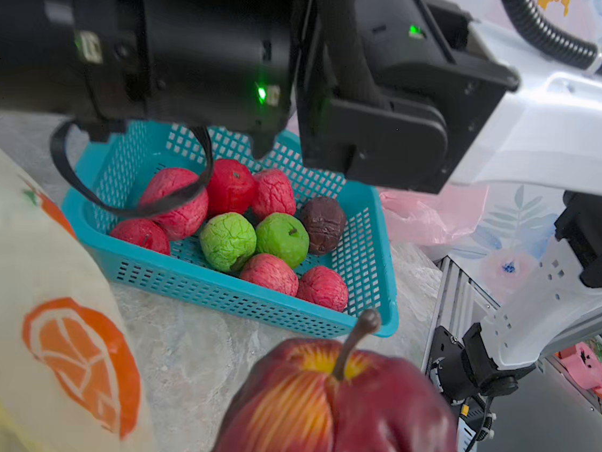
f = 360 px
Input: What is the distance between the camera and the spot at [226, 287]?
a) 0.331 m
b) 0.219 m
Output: a
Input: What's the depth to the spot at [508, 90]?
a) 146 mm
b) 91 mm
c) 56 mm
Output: a
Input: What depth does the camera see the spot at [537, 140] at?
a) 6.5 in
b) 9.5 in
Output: a
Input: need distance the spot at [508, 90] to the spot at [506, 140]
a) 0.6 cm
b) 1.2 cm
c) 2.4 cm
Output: c
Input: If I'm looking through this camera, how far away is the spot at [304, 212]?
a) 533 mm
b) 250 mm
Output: a
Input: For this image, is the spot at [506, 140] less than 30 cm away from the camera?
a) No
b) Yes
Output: b
